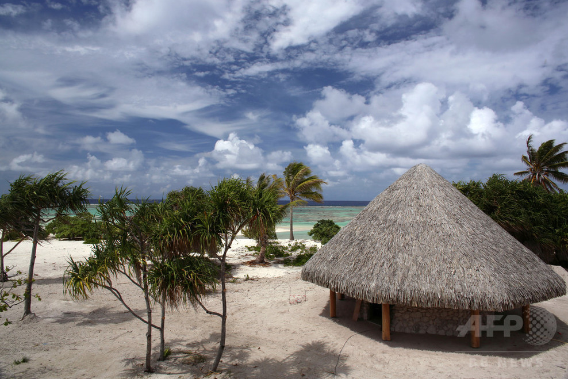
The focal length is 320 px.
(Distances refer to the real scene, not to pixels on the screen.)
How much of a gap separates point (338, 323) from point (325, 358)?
2143 mm

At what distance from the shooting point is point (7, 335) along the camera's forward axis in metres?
8.96

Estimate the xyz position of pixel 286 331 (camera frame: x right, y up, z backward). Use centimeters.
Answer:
(6, -416, -946)

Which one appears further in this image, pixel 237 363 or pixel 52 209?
pixel 52 209

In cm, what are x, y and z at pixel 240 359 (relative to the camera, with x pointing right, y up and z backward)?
(-105, -409, -777)

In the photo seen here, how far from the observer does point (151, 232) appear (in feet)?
22.4

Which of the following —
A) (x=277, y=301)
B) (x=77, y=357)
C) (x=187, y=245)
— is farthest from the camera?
(x=277, y=301)

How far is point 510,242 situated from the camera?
8.97 meters

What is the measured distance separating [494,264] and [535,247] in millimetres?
11426

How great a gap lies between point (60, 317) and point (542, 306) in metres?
15.8

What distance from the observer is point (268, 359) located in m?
7.79

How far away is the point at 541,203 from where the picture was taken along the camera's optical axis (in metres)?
16.5

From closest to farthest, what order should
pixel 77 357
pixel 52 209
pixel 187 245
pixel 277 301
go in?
pixel 187 245 → pixel 77 357 → pixel 52 209 → pixel 277 301

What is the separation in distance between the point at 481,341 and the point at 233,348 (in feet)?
21.0

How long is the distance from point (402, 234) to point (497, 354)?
3.43 meters

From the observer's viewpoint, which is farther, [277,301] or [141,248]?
[277,301]

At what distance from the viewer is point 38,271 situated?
16.2m

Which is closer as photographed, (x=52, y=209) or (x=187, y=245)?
(x=187, y=245)

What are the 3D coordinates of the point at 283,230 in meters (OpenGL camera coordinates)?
(-0.05, -5.63, -43.73)

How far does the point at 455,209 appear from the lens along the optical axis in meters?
9.27

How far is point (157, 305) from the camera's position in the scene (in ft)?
38.9

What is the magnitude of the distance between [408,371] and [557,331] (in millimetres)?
5158

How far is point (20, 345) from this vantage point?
27.6 ft
